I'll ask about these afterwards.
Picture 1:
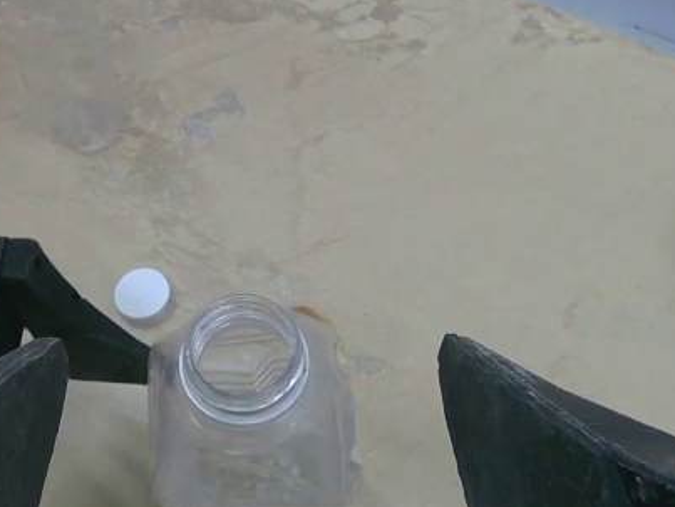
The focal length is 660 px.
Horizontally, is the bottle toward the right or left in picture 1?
Left.
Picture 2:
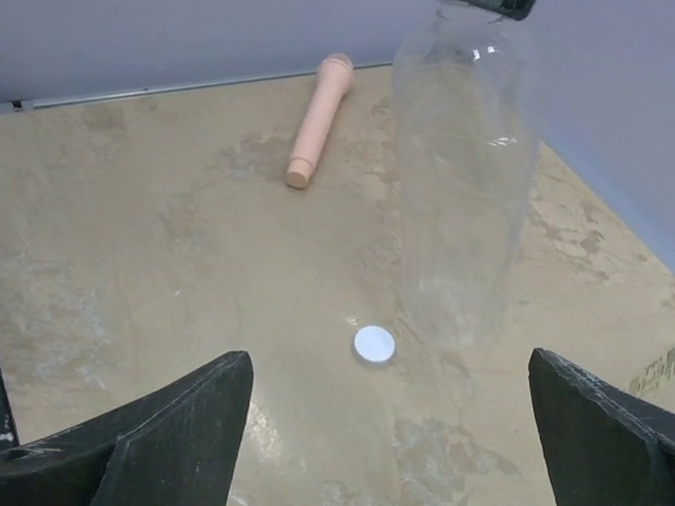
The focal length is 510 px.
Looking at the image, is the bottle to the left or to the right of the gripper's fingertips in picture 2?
Right.
